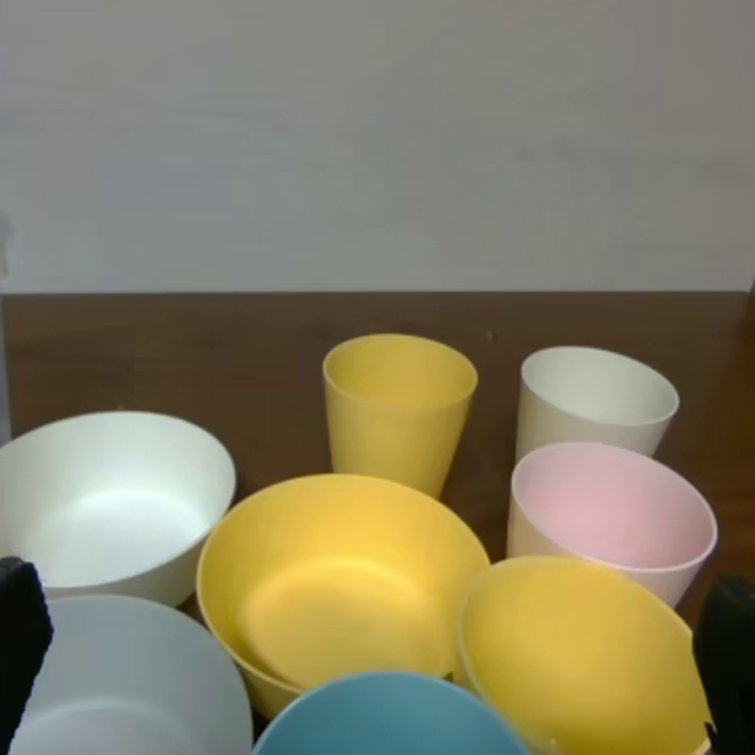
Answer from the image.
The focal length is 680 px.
**Question:** Determine whether the white bowl @ (99, 500) or the pink cup @ (607, 506) is closer to the gripper's fingertip.
**Answer:** pink cup

**Question:** Is the yellow bowl @ (340, 558) on the gripper's right or left side?
**Answer:** left

**Question:** How much does the wrist need to advance for the fingertips to be even with the light blue cup @ (382, 712) (centimeters)? Number only.
**Answer:** 6.4

